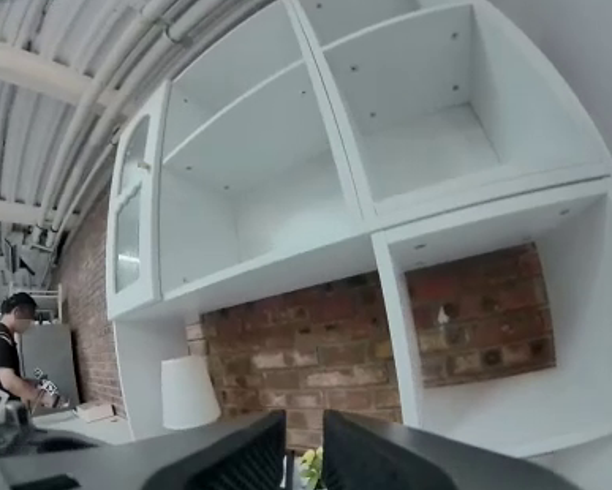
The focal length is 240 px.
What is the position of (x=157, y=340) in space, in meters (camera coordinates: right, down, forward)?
(-0.456, 0.274, 0.615)

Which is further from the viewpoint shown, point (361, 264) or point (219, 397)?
point (219, 397)

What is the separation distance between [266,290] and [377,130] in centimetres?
44.3

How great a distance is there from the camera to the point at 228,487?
5.1 centimetres

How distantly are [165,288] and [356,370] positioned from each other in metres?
0.47

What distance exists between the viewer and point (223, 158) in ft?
1.82

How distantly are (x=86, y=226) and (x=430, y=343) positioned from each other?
9.547 feet

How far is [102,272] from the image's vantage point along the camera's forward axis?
57.39 inches

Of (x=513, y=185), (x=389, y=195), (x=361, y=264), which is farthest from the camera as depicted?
(x=389, y=195)

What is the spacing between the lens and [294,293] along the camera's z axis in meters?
0.63

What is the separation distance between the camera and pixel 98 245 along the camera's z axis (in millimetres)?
1584

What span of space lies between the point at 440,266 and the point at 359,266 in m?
0.20

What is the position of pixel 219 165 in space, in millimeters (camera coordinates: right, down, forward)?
(-210, -200, 570)

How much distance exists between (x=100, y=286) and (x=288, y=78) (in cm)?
191.6

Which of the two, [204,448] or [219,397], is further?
[219,397]

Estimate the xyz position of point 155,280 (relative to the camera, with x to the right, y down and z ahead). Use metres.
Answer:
(-0.296, 0.061, 0.422)

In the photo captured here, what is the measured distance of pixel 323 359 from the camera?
554mm

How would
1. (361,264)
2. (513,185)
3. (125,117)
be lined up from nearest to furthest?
(513,185)
(361,264)
(125,117)

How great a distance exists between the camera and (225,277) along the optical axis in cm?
34.4

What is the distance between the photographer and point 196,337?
0.79 m

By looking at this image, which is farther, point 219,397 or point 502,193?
point 219,397

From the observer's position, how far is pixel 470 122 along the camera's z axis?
447 millimetres

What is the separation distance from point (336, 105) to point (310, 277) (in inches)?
11.34
